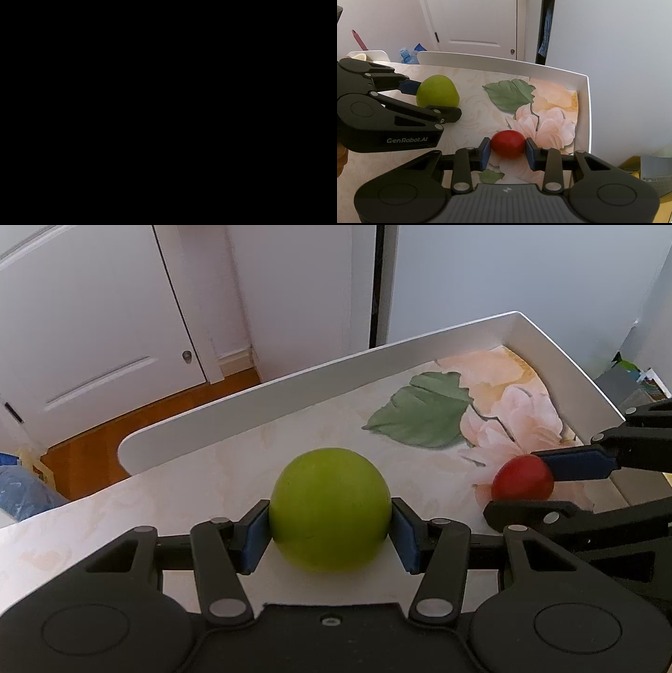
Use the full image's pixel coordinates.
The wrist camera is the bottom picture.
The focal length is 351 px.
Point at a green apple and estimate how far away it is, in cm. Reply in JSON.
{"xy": [330, 509], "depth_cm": 11.8}
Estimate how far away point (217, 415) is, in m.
0.175
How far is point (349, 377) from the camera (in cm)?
19.6
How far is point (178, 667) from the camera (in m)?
0.043
